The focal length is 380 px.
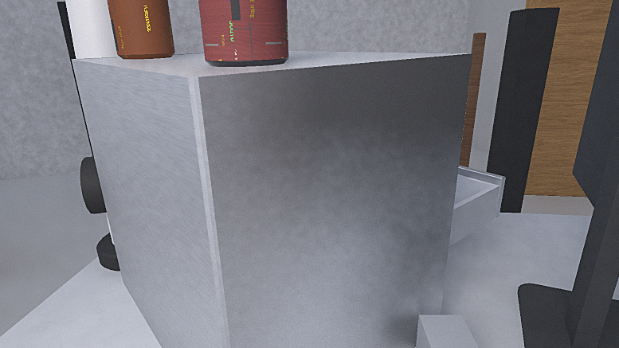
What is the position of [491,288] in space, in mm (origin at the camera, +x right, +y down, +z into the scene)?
(303, 191, 629)

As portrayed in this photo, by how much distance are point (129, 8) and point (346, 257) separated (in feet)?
1.30

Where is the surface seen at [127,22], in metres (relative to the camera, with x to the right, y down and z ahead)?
(-0.226, -0.188, 0.471)

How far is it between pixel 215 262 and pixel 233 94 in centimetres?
12.4

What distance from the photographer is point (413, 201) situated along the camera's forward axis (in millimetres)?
417

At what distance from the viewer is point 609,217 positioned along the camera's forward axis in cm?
43.1

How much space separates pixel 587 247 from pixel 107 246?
77.8 cm

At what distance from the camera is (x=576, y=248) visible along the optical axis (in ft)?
2.42

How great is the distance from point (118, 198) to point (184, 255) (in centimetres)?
23.8

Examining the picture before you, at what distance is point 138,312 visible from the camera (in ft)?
1.94

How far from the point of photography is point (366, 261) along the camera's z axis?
1.277ft

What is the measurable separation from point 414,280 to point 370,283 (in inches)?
3.48

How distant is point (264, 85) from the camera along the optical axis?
0.856 ft

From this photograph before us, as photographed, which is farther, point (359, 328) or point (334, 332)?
point (359, 328)

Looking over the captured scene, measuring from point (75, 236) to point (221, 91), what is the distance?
272.1 centimetres

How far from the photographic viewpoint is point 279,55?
0.32 metres

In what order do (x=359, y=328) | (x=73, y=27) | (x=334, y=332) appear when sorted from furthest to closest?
(x=73, y=27) > (x=359, y=328) > (x=334, y=332)

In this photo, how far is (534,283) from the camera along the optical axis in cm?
62.2

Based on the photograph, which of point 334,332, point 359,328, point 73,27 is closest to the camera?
point 334,332

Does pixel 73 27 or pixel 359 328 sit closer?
pixel 359 328

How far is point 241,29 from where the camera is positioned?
298mm

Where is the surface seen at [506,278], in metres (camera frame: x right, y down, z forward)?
(0.341, 0.181, 0.655)
